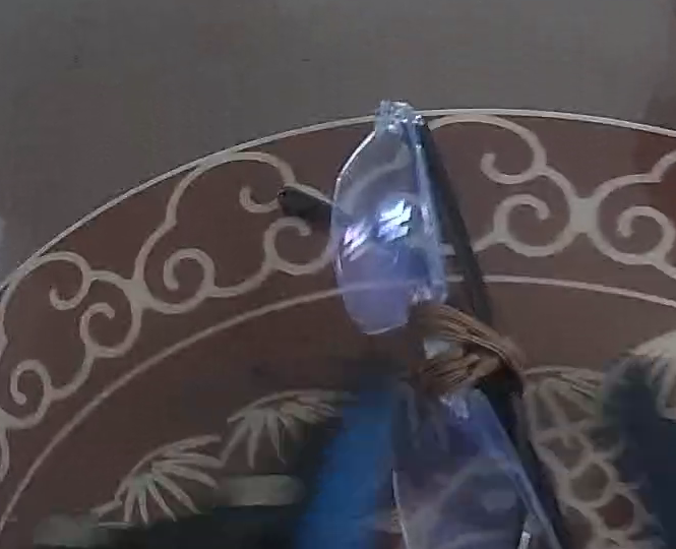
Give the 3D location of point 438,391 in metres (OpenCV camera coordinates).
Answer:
(0.019, 0.023, 0.118)

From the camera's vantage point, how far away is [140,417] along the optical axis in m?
0.143

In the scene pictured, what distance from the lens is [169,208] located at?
0.556 ft

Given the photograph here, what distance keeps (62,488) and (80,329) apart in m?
0.042

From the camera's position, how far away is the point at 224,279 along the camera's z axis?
15.5 cm

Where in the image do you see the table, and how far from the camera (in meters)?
[165, 2], 0.220 meters

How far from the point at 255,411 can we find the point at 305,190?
0.058 m

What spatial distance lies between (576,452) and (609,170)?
72 mm

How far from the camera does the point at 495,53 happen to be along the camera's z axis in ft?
0.563

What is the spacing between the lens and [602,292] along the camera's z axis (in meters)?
0.131

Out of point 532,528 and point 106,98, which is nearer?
point 532,528

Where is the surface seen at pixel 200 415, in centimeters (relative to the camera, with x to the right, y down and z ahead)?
(-3.2, 3.2, 14.0)

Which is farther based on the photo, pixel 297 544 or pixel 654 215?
pixel 654 215

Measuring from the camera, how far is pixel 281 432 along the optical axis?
134 mm

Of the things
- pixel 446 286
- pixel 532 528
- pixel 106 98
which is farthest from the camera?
pixel 106 98

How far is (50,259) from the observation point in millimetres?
172

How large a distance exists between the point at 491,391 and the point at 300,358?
0.045 meters

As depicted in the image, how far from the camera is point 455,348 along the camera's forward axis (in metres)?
0.117
